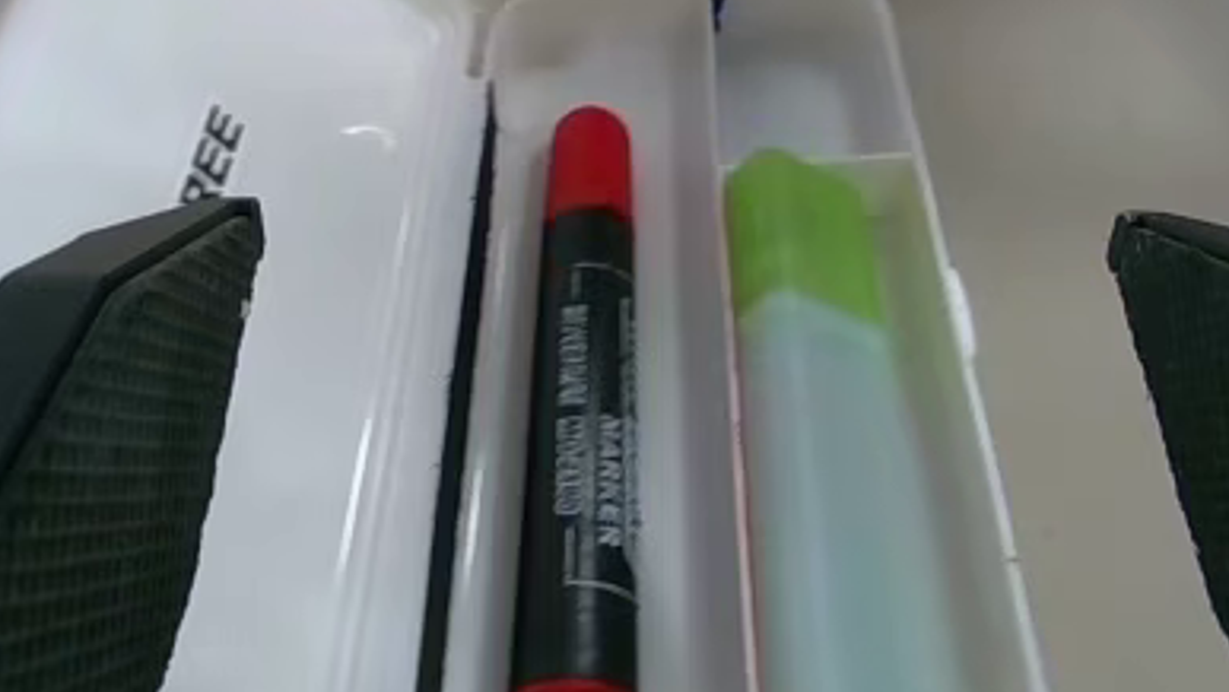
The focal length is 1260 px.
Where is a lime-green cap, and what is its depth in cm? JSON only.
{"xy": [801, 236], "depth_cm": 21.7}
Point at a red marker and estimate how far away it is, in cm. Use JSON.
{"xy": [576, 585], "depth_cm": 17.4}
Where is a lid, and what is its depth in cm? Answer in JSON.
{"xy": [195, 23], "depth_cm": 19.9}
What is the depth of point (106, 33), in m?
0.185
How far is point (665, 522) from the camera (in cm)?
19.3
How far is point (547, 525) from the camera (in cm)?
18.1
